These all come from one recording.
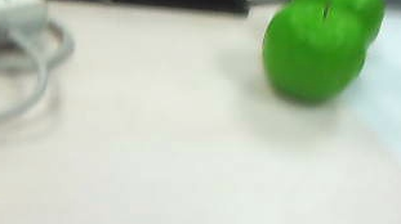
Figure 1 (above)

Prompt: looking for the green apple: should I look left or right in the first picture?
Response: right

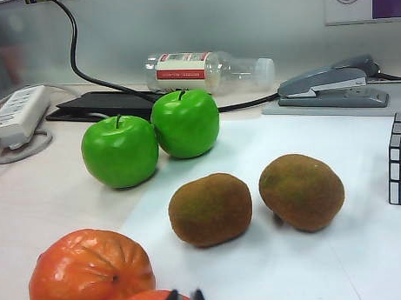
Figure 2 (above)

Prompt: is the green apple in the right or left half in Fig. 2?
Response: left

